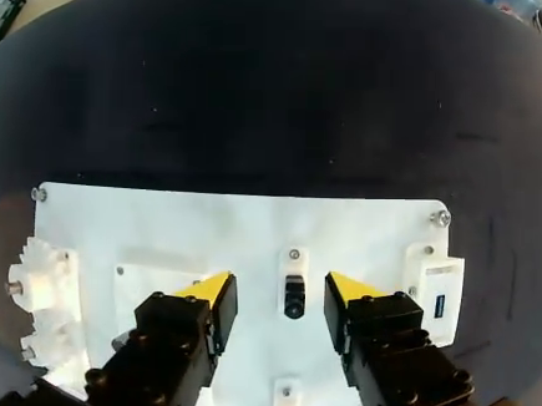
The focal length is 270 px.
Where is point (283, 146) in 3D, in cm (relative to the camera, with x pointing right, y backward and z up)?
(0.7, -14.5, 3.2)

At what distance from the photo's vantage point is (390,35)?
14.9 centimetres

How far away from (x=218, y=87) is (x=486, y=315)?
0.24 metres

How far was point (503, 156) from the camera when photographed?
0.13 meters

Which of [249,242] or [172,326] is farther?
[249,242]

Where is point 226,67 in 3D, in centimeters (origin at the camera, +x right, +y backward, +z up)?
(-3.0, -15.2, 8.6)

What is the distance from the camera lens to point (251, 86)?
0.15 m

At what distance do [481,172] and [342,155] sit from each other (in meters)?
0.10

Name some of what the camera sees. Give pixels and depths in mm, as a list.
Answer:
- board [156,228]: 140 mm
- small black plug [294,297]: 104 mm
- white socket block [444,287]: 106 mm

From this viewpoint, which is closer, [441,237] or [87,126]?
[441,237]

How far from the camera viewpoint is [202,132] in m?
0.15

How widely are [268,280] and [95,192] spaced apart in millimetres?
122

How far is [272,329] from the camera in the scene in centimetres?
13.1

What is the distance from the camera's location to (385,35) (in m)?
0.15

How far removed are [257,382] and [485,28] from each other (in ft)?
1.13

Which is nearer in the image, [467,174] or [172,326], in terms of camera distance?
[172,326]

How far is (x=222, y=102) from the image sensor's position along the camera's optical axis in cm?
15.0

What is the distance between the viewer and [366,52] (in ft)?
0.49
